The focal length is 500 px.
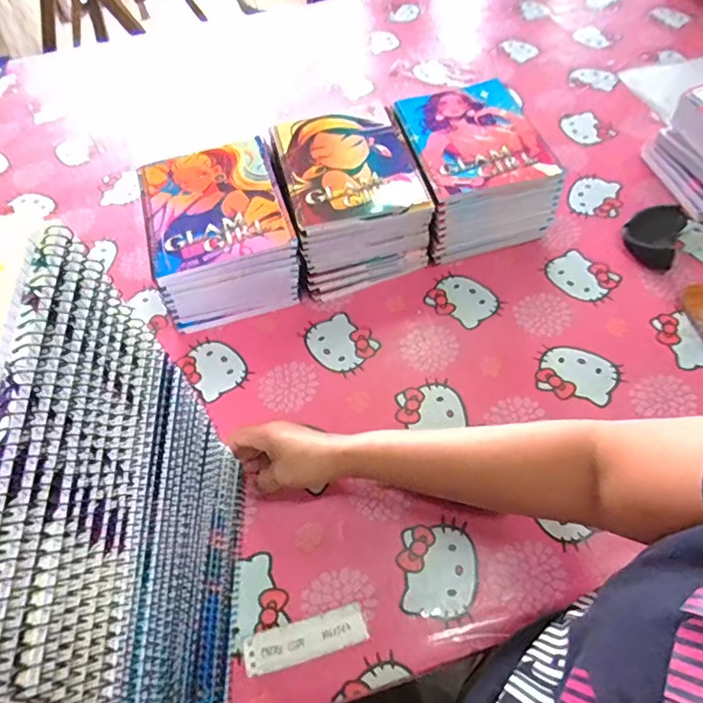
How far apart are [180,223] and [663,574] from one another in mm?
530

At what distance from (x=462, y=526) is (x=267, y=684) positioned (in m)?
0.219

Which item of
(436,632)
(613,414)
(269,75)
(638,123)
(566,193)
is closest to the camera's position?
(436,632)

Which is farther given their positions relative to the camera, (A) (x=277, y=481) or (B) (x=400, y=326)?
(B) (x=400, y=326)

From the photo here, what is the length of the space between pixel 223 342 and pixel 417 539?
32.2cm

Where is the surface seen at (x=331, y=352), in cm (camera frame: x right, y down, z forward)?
(-2.3, 0.1, 59.0)

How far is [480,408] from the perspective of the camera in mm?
544

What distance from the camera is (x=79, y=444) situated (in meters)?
0.227

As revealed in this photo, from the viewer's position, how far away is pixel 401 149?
0.605m

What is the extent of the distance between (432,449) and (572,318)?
0.986ft

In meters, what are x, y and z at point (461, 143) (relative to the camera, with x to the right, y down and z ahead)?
(0.134, -0.251, 0.599)

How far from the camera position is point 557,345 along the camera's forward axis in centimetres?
57.2

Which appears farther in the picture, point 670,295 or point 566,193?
point 566,193

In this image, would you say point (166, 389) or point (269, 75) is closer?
point (166, 389)

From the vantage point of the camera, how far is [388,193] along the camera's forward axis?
1.847ft

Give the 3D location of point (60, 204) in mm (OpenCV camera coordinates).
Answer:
(-446, -226, 769)

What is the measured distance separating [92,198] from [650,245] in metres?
0.796

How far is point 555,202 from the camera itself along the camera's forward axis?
60.3 centimetres

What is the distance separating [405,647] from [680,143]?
70.2 centimetres

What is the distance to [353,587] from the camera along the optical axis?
45.4cm

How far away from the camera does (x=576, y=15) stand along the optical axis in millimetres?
1005

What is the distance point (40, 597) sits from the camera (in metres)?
0.185

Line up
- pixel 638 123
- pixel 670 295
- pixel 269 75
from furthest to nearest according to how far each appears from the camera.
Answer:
pixel 269 75, pixel 638 123, pixel 670 295
